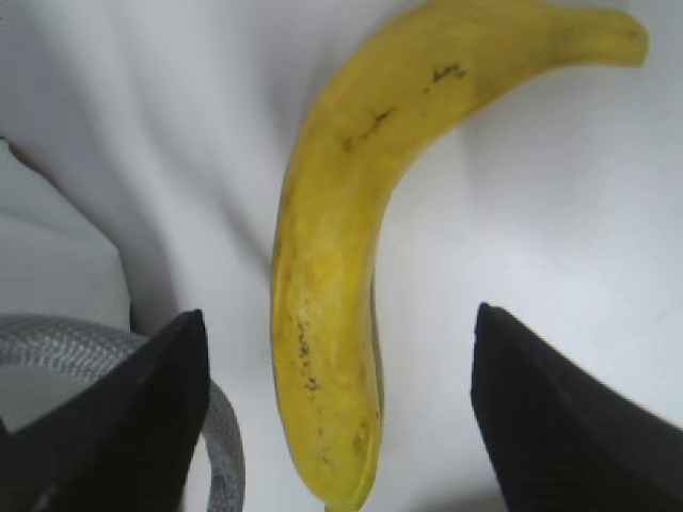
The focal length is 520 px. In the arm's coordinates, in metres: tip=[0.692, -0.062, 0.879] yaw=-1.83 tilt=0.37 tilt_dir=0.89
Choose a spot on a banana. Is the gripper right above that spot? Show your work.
Banana: at (352, 268)
Spot straight below the gripper: (405, 251)
Gap right in the picture ~ -0.010 m
Gap up in the picture ~ 0.003 m
Picture right, in the arm's axes = (cos(yaw), sin(yaw)) = (cos(-1.83), sin(-1.83)) = (-0.256, -0.967)
Picture up, in the arm's axes = (-sin(yaw), cos(yaw)) = (0.967, -0.256)
Move = gap right * picture right + gap up * picture up = -0.010 * (-0.256, -0.967) + 0.003 * (0.967, -0.256) = (0.005, 0.009) m
Goal = tip + move = (0.692, -0.062) + (0.005, 0.009) = (0.697, -0.053) m
Length of the move = sqrt(0.005**2 + 0.009**2) = 0.010 m
Lined up (within 0.02 m)? 0.010 < 0.02, so yes
